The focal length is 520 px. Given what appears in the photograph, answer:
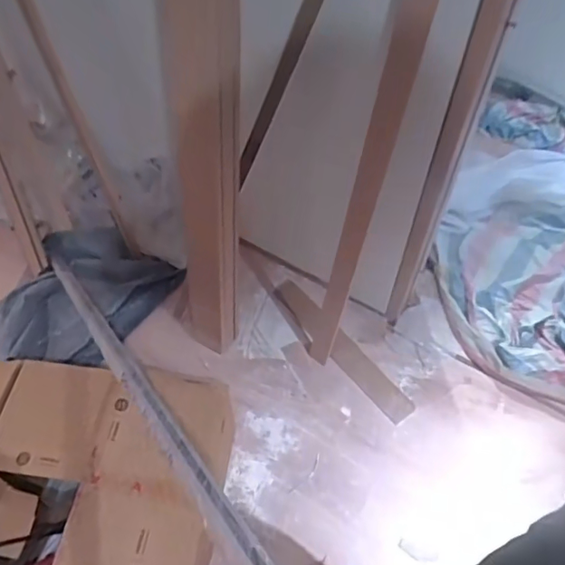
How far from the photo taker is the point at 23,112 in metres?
1.473

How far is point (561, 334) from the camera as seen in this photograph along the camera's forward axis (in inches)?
56.78

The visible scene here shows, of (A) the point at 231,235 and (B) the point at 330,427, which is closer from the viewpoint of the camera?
(A) the point at 231,235

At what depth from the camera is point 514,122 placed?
1.783m

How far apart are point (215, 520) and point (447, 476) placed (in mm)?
893

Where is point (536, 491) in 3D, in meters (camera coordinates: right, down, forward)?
(0.627, 0.515, 1.276)

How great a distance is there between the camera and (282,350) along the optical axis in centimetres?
146.7

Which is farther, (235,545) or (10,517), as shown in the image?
(10,517)

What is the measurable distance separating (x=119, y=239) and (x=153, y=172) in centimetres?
22.3

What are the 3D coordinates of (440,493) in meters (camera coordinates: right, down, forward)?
(0.390, 0.522, 1.277)

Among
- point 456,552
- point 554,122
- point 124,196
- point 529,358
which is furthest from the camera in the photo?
point 554,122

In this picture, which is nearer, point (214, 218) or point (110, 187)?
point (214, 218)

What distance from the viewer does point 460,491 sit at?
127.9cm

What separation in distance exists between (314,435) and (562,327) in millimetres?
764

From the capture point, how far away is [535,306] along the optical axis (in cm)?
150.3

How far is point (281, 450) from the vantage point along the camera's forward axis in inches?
51.69

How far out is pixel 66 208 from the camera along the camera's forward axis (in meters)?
1.485

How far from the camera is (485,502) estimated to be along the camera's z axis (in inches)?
49.84

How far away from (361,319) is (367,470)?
42.0 cm

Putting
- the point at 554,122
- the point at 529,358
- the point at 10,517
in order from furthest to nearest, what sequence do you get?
the point at 554,122
the point at 529,358
the point at 10,517

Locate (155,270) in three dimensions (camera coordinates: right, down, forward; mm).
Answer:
(-378, -36, 1535)

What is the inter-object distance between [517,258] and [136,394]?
1.226 metres

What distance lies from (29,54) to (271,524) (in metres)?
1.463
